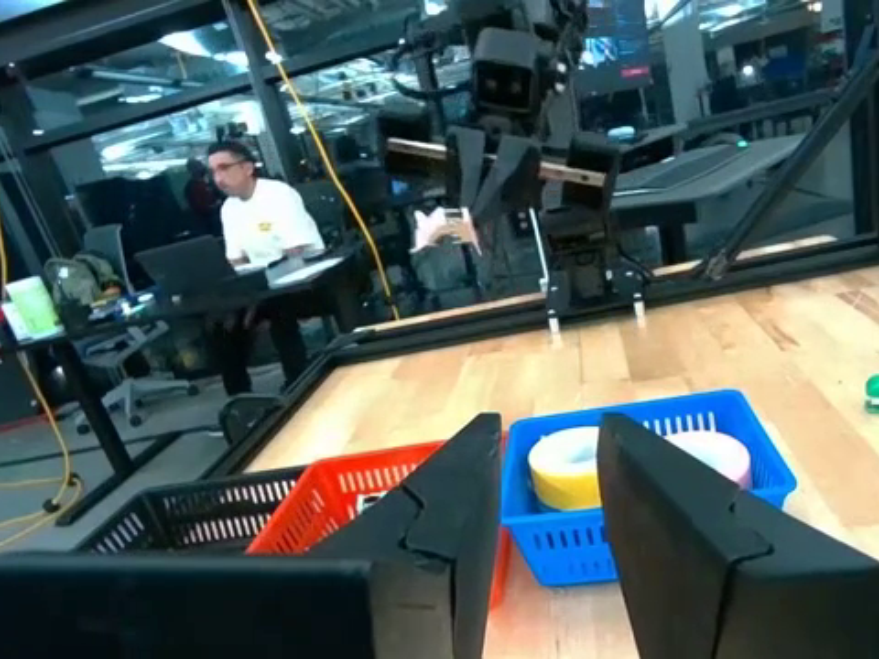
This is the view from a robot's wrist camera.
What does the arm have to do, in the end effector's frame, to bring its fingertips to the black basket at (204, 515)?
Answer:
left: 234 mm, down: 230 mm, forward: 282 mm
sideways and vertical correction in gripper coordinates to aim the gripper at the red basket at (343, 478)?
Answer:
left: 119 mm, down: 189 mm
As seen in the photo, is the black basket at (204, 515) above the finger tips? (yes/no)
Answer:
no
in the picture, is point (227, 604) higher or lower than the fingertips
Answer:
lower
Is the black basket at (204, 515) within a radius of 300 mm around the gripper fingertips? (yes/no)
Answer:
no
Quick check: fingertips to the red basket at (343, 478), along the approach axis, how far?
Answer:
272 mm
